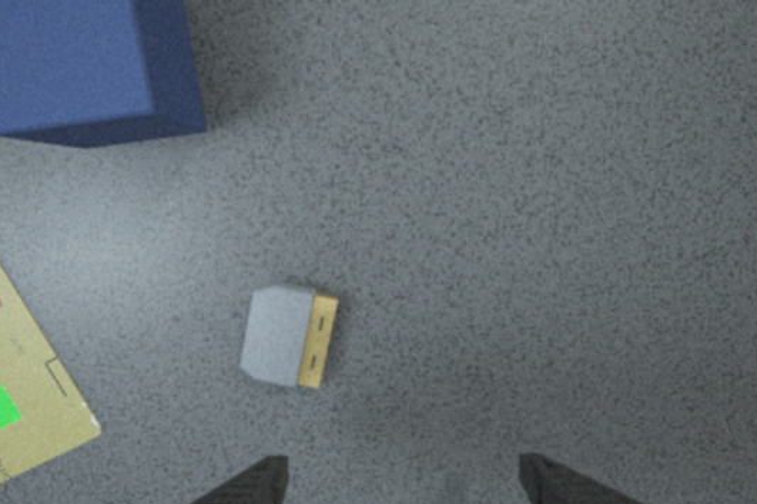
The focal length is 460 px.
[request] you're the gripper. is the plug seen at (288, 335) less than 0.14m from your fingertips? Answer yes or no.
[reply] yes
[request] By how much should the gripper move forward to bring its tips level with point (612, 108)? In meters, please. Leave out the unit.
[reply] 0.03
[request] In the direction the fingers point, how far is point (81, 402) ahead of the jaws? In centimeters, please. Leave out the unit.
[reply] 3
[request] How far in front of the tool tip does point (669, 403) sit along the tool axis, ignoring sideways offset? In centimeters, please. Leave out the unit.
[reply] 3
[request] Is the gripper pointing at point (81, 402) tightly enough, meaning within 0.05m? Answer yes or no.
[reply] no
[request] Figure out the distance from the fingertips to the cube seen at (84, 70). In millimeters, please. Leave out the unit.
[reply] 142
